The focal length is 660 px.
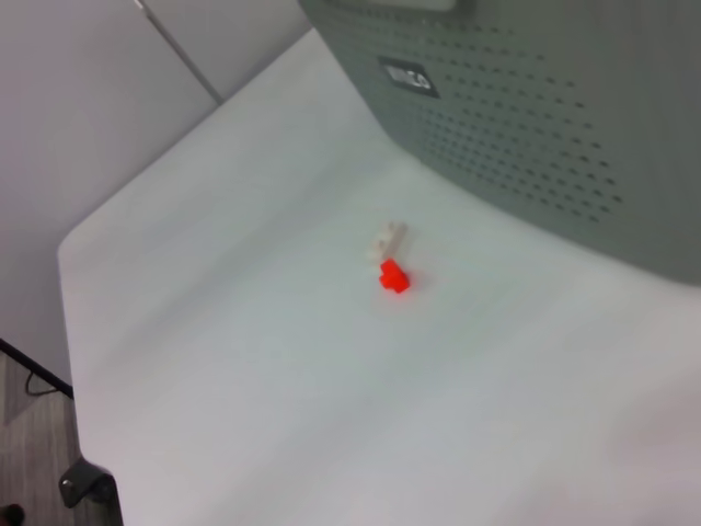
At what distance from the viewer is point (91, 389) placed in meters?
0.533

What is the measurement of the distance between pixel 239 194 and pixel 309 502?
341 millimetres

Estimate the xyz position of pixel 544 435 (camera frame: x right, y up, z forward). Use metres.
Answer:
(0.084, -0.076, 0.299)

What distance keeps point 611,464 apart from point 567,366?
2.07 inches

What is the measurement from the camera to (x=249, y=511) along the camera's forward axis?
363 mm

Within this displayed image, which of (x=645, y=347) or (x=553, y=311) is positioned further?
(x=553, y=311)

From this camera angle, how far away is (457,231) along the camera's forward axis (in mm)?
420

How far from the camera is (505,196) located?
1.233 ft

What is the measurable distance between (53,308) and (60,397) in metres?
1.430

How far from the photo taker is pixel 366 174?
0.520 meters

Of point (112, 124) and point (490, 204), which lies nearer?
point (490, 204)

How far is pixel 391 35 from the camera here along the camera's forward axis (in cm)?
33.5

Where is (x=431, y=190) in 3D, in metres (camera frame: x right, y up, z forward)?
(0.052, 0.053, 0.462)

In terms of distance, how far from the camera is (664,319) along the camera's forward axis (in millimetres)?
305

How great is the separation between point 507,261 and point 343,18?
0.545 feet

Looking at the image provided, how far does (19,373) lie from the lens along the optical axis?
236.2 cm

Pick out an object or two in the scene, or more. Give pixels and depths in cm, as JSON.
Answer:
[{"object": "small red block", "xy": [392, 275], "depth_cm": 40.5}, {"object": "white block", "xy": [390, 236], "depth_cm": 44.1}]

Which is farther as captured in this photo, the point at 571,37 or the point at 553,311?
the point at 553,311
